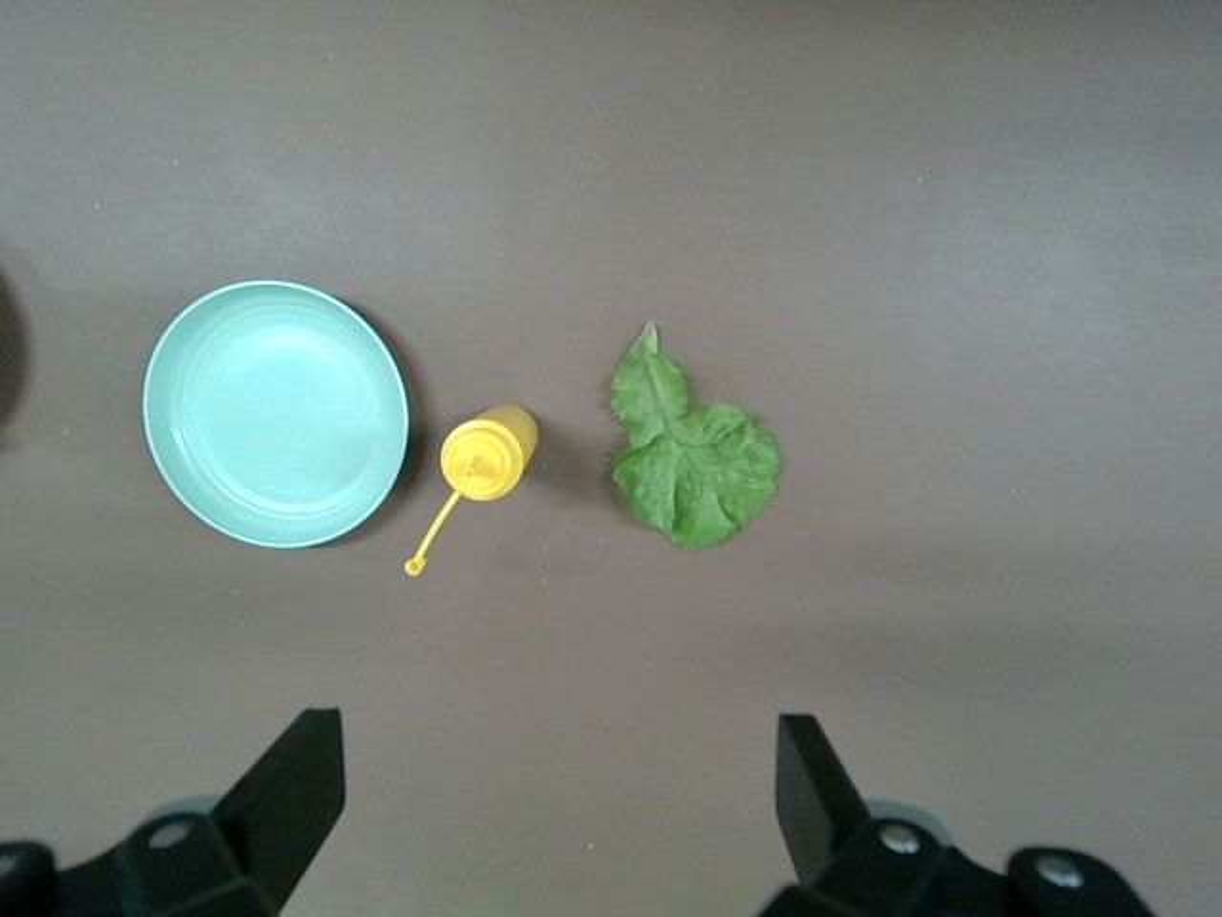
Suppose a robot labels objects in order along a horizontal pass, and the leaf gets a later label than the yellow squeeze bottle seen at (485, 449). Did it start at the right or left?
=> Left
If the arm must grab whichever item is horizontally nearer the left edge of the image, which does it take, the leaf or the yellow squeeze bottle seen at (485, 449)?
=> The yellow squeeze bottle
